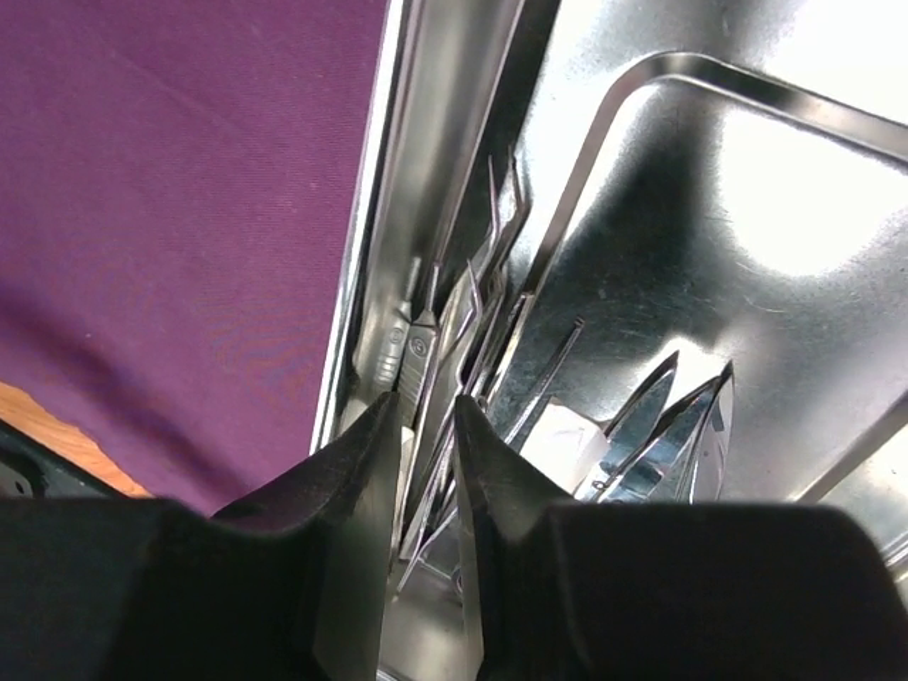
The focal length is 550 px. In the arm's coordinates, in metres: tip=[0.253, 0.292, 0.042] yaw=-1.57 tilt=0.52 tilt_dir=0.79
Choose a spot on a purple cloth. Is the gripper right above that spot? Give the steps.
Purple cloth: pixel (180, 135)
Going straight down, the gripper lands at: (454, 371)
Offset right in the image ≈ -0.091 m
Offset up in the image ≈ 0.062 m
Image right, in the arm's axes = (cos(yaw), sin(yaw)) = (cos(-1.57), sin(-1.57)) = (0.001, -1.000)
Image up, in the arm's axes = (-sin(yaw), cos(yaw)) = (1.000, 0.001)
Move = offset right × image right + offset up × image up = -0.091 × (0.001, -1.000) + 0.062 × (1.000, 0.001) = (0.062, 0.091) m
New position = tip + move = (0.253, 0.292) + (0.062, 0.091) = (0.315, 0.383) m
Length of the move = √(0.062² + 0.091²) = 0.110 m
Lined up (within 0.02 m)? 0.110 ≥ 0.02, so no
